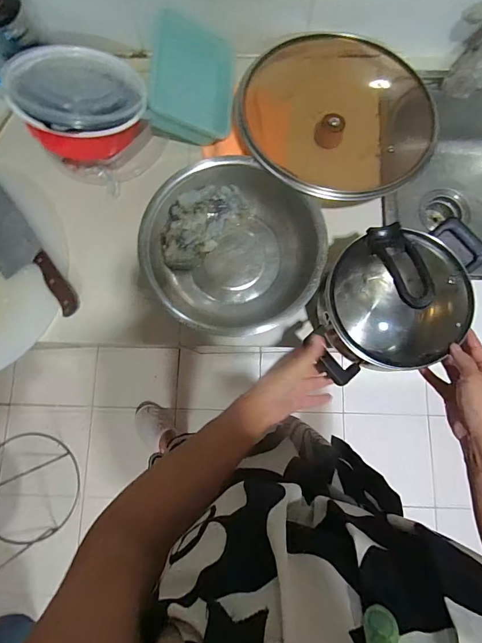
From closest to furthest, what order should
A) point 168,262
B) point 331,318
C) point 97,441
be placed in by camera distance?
point 331,318
point 168,262
point 97,441

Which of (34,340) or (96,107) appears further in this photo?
(34,340)

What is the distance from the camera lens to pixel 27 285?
59.2 centimetres

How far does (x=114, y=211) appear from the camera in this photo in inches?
24.71

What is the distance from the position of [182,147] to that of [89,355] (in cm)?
92.0

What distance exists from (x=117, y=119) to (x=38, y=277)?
279 millimetres

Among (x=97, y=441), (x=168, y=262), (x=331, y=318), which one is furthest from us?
(x=97, y=441)

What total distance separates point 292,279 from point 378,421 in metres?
0.287

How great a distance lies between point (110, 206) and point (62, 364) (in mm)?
886

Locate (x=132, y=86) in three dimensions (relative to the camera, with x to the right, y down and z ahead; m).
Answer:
(-0.169, -0.367, 0.554)

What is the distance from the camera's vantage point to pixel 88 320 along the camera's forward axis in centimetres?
61.5

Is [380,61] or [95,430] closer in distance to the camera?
[380,61]

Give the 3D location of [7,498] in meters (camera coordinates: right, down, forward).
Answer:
(-0.762, 0.572, 1.238)

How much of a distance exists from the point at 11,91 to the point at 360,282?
585 millimetres

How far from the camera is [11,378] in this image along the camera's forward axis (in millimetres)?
1301

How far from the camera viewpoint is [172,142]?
645 millimetres

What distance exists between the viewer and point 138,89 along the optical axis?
1.826 feet

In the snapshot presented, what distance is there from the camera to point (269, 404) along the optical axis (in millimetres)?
454

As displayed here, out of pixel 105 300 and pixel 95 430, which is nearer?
pixel 105 300

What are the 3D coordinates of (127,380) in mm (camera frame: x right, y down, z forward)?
(-407, 206, 1334)

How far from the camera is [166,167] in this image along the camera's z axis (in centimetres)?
65.0

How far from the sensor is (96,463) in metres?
1.286

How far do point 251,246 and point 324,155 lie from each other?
0.211 meters
